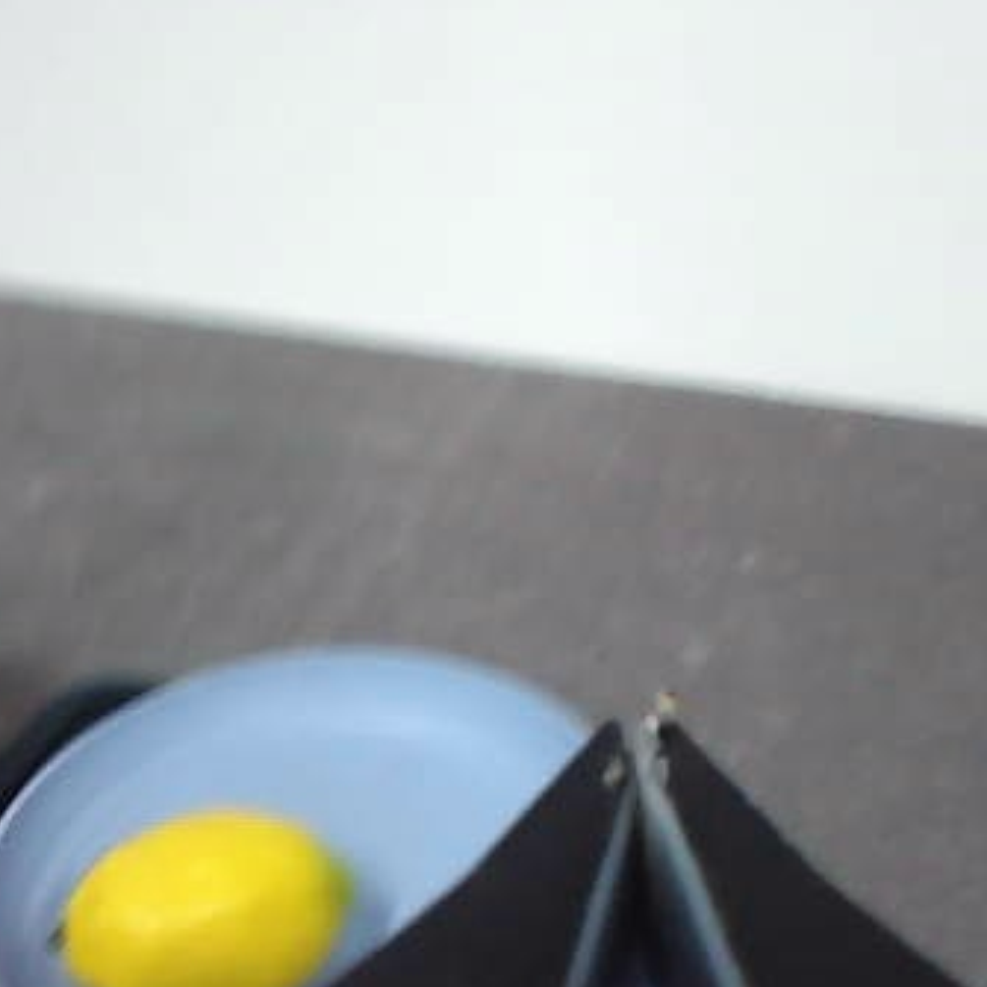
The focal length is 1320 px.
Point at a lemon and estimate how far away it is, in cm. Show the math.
Location: (204, 905)
Opposite edges: (66, 910), (346, 910)
Apparent span = 346 - 66 = 280 px
True span: about 7.5 cm
Depth = focal length * true span / apparent span = 1320 * 7.5 / 280 = 35.4 cm
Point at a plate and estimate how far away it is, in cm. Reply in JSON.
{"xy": [381, 752], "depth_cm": 48.2}
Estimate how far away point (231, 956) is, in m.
0.360
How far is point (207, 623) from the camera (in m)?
0.568
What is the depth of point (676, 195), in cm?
76.5
